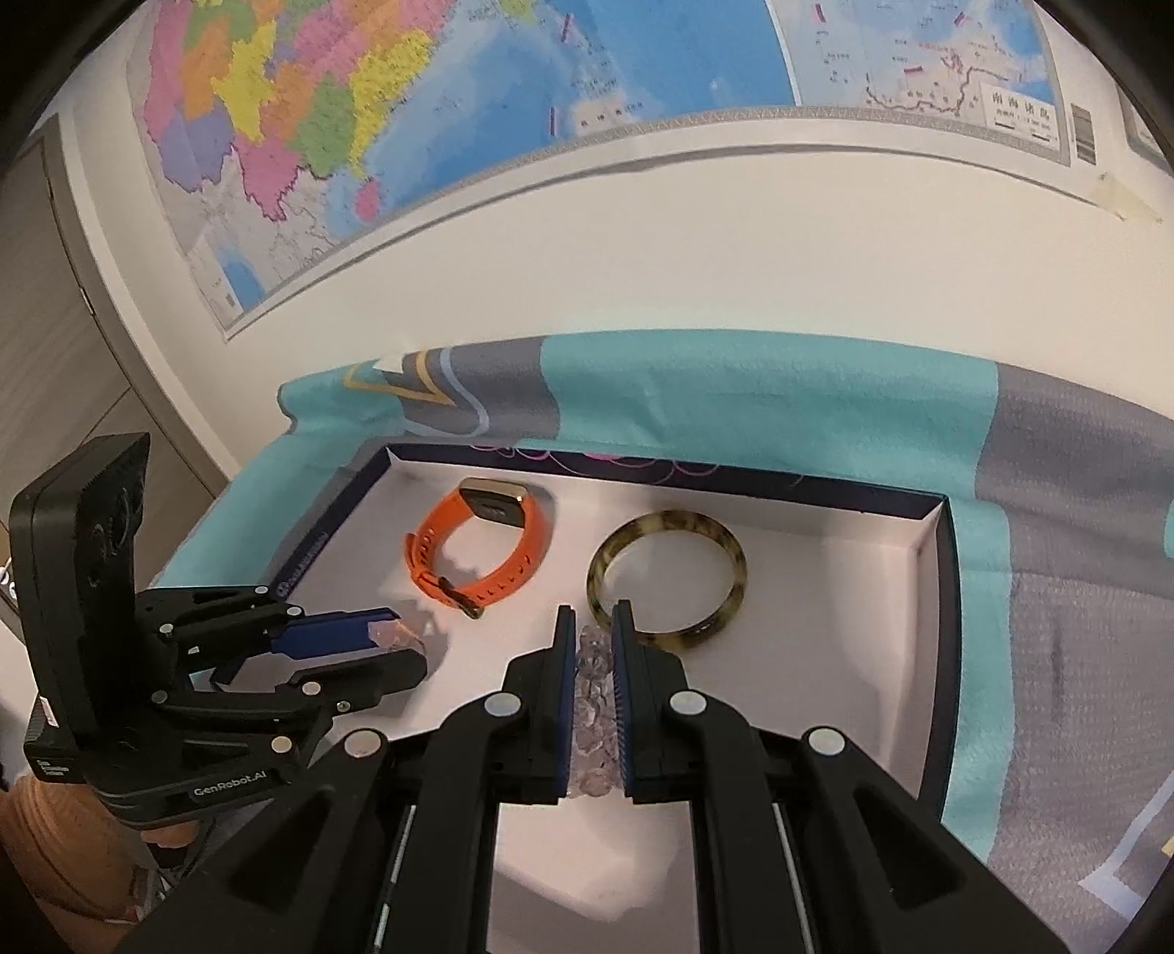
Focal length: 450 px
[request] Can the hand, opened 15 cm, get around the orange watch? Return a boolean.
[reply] true
